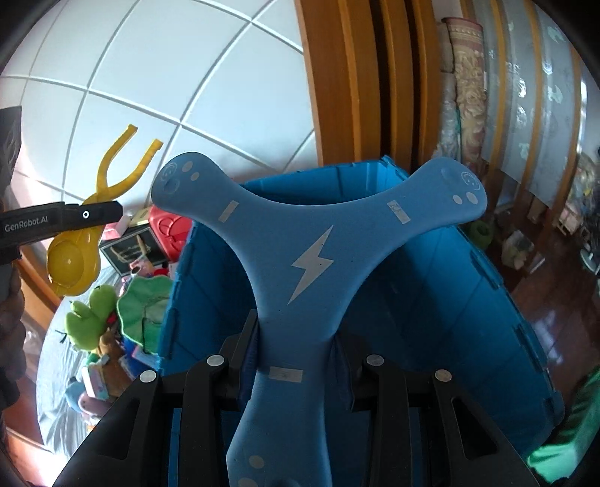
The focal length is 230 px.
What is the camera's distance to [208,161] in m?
0.147

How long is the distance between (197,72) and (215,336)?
0.726 meters

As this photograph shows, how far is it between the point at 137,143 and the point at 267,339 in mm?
818

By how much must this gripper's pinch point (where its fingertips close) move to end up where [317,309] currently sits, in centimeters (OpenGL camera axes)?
(0.8, 1.2, 3.1)

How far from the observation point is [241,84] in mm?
563

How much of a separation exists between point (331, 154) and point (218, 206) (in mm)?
664

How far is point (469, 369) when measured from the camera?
220 millimetres

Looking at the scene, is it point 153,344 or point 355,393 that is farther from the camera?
point 153,344

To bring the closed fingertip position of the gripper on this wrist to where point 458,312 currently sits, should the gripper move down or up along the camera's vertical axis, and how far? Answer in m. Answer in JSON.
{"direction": "down", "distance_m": 0.044}

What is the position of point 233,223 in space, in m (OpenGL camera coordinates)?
(-0.034, 0.017, -0.122)

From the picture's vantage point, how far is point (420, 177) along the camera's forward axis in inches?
4.75

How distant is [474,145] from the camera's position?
0.688m

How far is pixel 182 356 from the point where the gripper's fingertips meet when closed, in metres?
0.170

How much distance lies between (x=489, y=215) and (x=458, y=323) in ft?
3.841

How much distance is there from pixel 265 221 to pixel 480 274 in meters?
0.259

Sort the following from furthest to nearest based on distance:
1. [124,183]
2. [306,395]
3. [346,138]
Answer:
[346,138], [124,183], [306,395]

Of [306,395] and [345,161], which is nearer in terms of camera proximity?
[306,395]

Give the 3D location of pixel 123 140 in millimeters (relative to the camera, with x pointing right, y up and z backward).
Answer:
(-169, 112, -158)

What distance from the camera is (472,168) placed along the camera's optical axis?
770 mm

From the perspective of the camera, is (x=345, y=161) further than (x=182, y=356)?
Yes

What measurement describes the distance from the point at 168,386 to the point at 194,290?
240mm

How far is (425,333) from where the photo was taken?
1.141 ft

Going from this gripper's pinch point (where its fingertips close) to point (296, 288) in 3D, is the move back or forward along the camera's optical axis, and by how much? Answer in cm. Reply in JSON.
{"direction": "back", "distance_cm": 2.6}

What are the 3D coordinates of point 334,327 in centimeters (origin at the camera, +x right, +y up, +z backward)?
(1.7, -3.2, -9.6)

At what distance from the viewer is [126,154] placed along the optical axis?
58.2 cm

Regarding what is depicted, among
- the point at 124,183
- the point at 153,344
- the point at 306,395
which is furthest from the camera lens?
the point at 153,344

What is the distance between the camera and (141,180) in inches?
26.06
